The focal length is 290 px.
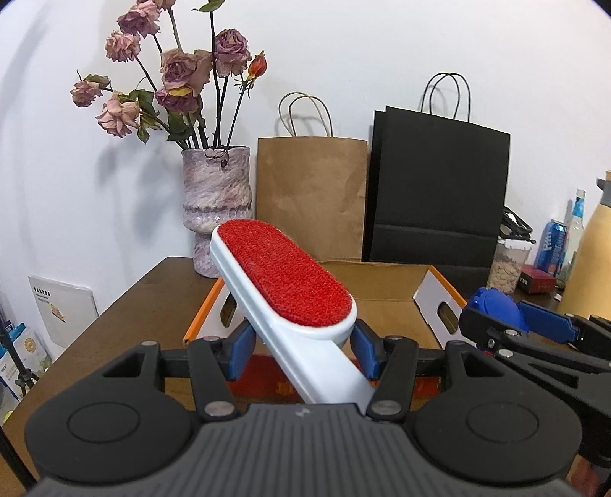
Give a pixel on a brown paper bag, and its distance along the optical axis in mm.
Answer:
(312, 198), 508 mm

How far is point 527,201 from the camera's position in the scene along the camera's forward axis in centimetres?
53.5

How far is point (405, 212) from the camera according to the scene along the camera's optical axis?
0.461 m

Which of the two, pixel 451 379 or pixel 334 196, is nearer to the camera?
pixel 451 379

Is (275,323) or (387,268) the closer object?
(275,323)

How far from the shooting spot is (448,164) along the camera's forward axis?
1.404 ft

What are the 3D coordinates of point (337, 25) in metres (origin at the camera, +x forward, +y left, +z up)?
(0.437, -0.067, 0.465)

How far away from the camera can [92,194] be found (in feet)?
1.979

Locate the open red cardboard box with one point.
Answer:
(397, 301)

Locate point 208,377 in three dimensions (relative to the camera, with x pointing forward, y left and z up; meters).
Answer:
(0.073, 0.027, -0.035)

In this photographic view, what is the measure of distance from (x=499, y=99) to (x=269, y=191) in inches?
21.97

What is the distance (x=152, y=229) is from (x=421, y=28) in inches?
30.42

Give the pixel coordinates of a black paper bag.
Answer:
[438,190]

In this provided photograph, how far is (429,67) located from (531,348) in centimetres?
58.1

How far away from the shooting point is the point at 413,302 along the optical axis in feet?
1.558

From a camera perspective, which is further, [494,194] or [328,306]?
[494,194]

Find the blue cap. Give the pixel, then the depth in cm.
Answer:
(496, 307), 15.7 cm

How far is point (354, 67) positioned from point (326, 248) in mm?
367

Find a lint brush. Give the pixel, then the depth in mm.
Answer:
(283, 276), 151 mm

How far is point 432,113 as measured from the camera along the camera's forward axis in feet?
1.620

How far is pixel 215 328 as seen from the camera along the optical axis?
0.311 metres

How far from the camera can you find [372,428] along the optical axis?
2.06 inches
